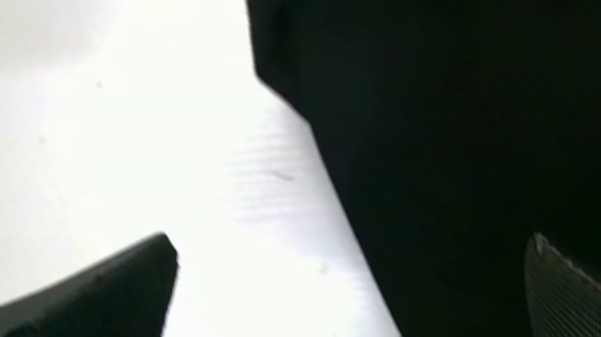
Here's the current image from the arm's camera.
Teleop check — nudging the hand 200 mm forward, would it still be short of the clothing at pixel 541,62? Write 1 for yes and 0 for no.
0
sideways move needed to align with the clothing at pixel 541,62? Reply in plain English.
To be in line with the clothing at pixel 541,62, the fingertips should slide 81 mm right.
